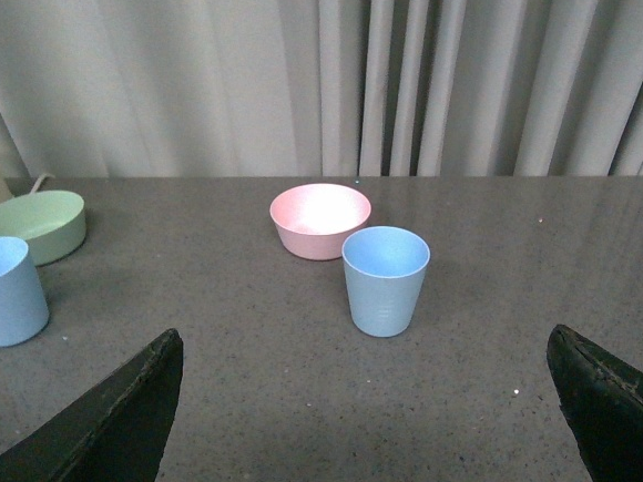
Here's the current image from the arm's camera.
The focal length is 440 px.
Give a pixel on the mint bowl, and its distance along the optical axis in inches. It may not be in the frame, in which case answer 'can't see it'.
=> (33, 224), 22.9 inches
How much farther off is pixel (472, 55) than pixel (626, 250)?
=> Estimated 3.2 inches.
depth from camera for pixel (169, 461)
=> Around 12.4 inches.
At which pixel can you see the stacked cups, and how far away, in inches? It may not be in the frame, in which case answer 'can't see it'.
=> can't see it
